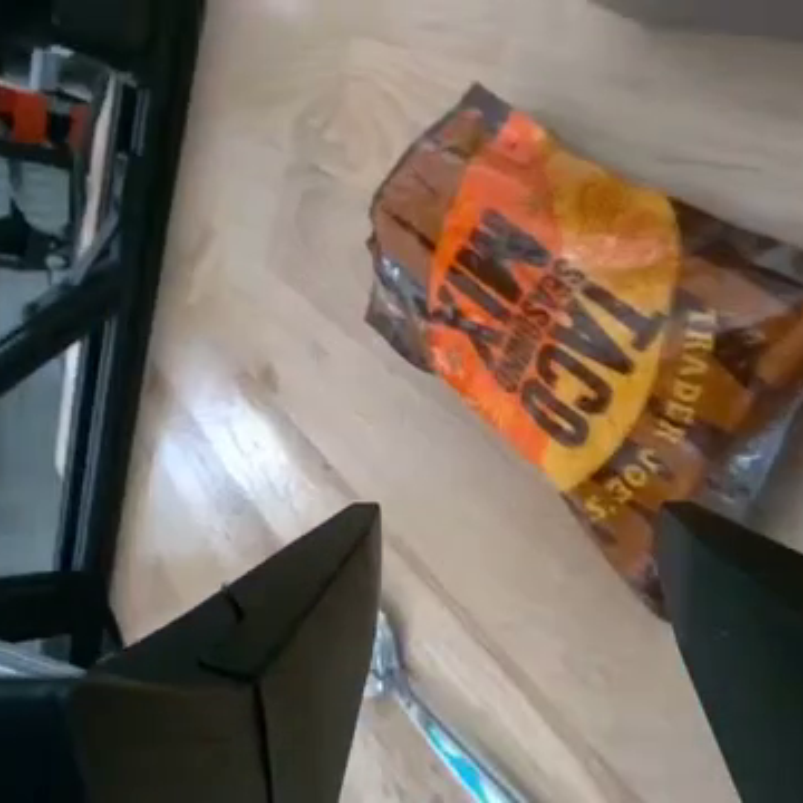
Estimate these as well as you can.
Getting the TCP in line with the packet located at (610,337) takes 2.2 cm to the right and 1.8 cm up.
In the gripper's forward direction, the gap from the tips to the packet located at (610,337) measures 4.5 cm.
